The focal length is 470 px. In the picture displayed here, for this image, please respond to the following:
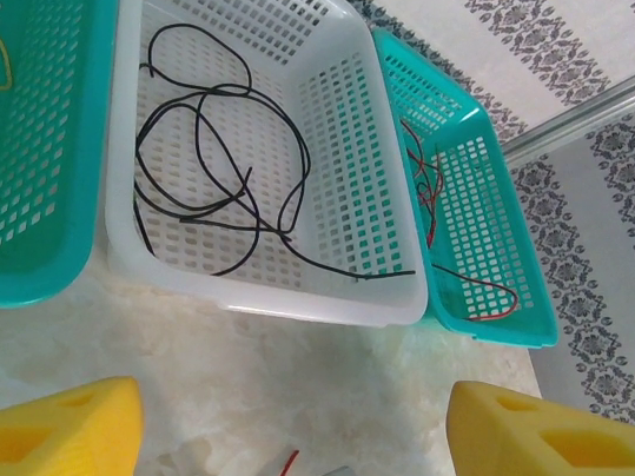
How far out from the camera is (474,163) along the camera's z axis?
2.183 feet

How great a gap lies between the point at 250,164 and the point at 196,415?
22.9 cm

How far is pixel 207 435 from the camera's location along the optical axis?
321mm

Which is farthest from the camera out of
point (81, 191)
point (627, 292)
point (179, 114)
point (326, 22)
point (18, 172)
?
point (627, 292)

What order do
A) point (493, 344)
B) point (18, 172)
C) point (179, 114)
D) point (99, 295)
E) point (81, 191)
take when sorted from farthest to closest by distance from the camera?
point (493, 344)
point (179, 114)
point (99, 295)
point (18, 172)
point (81, 191)

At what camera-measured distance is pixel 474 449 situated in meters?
0.09

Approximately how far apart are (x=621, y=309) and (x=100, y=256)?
734mm

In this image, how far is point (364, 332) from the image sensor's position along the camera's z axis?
47.8 cm

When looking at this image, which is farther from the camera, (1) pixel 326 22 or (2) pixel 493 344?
(2) pixel 493 344

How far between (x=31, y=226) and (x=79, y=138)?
5.0 centimetres

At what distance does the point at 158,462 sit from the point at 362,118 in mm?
347

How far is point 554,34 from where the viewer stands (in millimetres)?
640

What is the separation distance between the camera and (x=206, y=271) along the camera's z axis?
0.36 m

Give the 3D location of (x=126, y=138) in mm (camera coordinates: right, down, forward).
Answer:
(-102, -53, 241)

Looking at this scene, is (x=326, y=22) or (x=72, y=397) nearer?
(x=72, y=397)

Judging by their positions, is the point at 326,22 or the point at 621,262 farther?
the point at 621,262

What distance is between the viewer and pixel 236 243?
0.39 m

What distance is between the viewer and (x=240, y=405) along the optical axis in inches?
13.68

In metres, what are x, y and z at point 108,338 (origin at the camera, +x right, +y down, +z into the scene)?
(-0.137, 0.066, 0.297)

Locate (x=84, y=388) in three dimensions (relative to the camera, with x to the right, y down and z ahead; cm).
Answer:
(-4.3, 2.8, 8.3)

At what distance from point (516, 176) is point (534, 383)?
0.37m

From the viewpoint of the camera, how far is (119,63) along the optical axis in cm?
25.2
